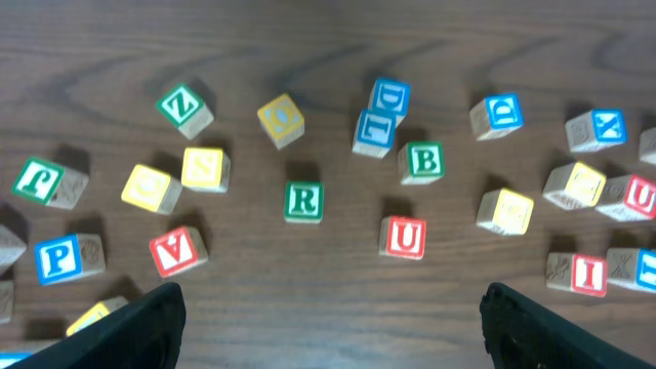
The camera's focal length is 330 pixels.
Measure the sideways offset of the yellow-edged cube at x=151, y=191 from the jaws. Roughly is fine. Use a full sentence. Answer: The left/right displacement of the yellow-edged cube at x=151, y=191 relative to the tool tip is 5 inches left.
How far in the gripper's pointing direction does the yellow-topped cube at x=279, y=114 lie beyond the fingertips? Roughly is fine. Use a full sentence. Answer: Projected onto the approach axis, the distance from the fingertips to the yellow-topped cube at x=279, y=114 comes to 8 inches.
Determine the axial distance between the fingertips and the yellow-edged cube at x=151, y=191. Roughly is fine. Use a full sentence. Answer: The fingertips would come level with the yellow-edged cube at x=151, y=191 after a forward move of 6 inches.
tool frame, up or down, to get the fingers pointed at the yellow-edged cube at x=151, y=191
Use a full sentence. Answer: For pointing at the yellow-edged cube at x=151, y=191, the required vertical shift in gripper coordinates is down.
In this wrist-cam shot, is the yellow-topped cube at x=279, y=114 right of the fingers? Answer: No
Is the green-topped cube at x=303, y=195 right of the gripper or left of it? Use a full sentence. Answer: From the hand's current position, the green-topped cube at x=303, y=195 is to the left.
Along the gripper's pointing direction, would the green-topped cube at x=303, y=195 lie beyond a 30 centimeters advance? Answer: No
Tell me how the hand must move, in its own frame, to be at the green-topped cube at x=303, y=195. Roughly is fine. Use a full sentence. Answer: Measured from the fingertips in the gripper's own frame, the green-topped cube at x=303, y=195 lies 1 inch left, 2 inches down and 6 inches forward.
